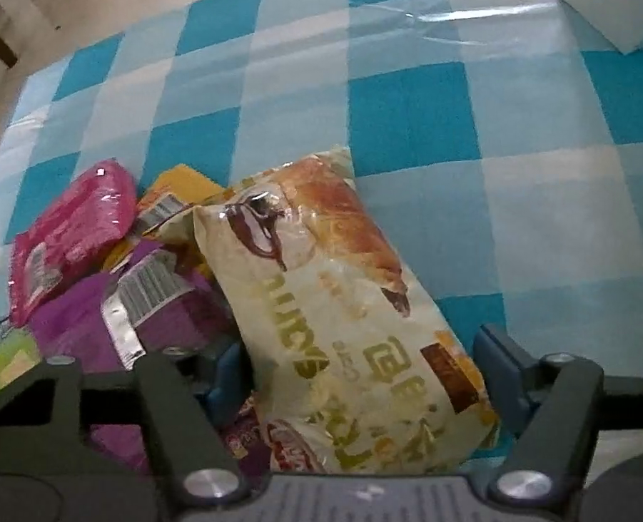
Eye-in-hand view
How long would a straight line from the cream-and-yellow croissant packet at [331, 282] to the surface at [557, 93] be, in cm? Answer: About 14.5 cm apart.
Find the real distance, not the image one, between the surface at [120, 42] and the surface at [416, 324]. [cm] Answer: 31.3 cm or so.
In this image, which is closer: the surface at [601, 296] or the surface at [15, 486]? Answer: The closer one is the surface at [15, 486].
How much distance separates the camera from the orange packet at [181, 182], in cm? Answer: 22.9 cm, roughly.
